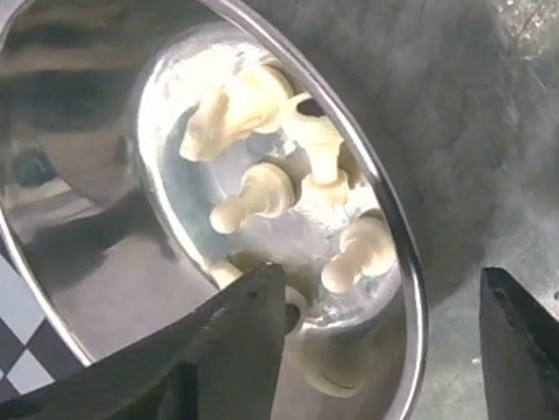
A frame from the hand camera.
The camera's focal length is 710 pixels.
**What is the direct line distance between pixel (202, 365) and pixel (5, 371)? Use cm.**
25.7 cm.

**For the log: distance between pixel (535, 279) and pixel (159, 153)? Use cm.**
11.4 cm.

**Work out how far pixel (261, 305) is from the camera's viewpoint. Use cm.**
12.7 cm.

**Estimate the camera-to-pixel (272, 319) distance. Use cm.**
13.6 cm.

